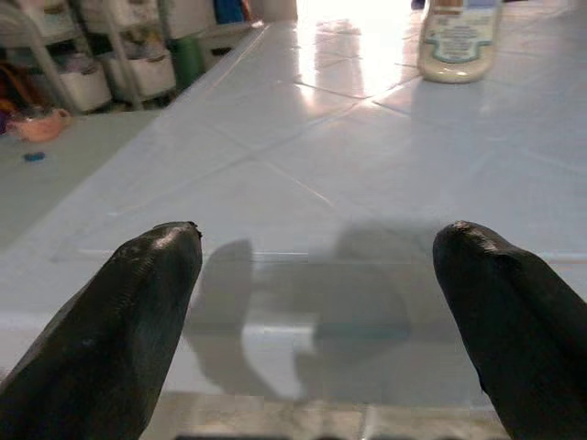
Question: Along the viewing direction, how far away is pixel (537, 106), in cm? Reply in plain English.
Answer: Pixel (537, 106) sits 24.6 cm from the camera.

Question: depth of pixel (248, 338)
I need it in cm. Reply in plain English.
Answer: Along the camera's viewing axis, pixel (248, 338) is 12.1 cm out.

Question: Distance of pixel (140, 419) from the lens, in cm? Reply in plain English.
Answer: Seen from the camera, pixel (140, 419) lies at a depth of 6.8 cm.

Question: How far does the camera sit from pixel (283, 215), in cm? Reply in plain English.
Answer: In this image, the depth of pixel (283, 215) is roughly 16.8 cm.

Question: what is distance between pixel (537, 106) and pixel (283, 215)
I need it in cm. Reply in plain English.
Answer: From pixel (537, 106) to pixel (283, 215) it is 19.8 cm.

